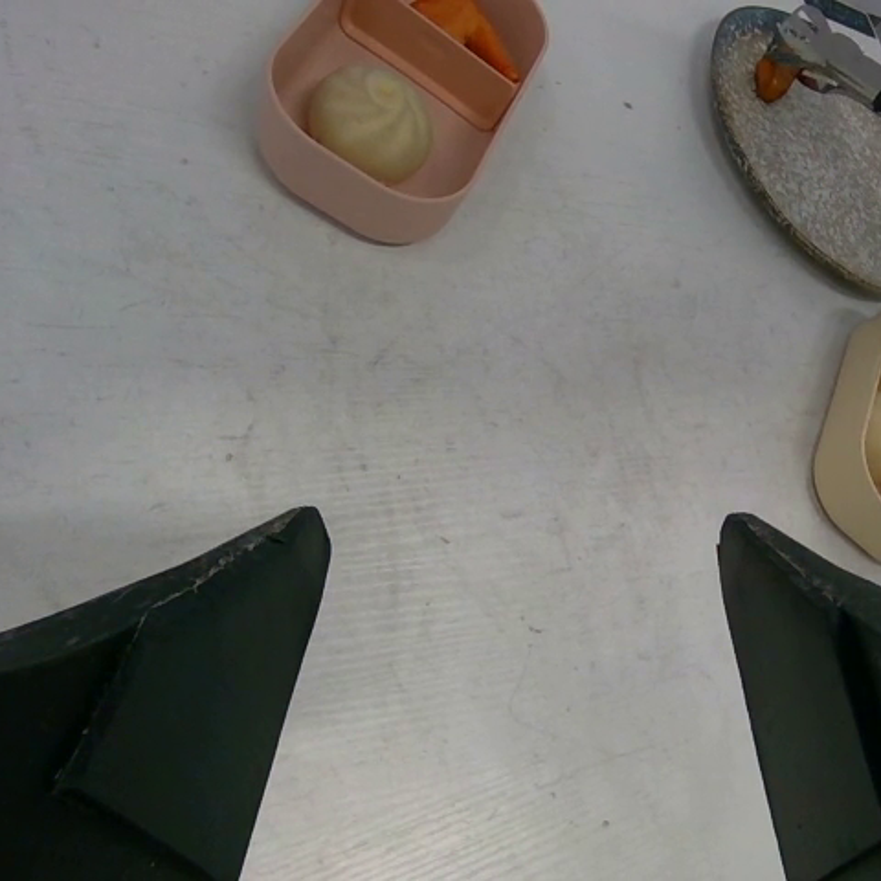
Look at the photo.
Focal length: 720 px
Looking at this photo's reflection in a mirror, which side of the picture is the tan tray at pixel (854, 503) on, right or left?
left

Is the tan tray at pixel (854, 503) lost if only the left half of the frame is kept?
yes

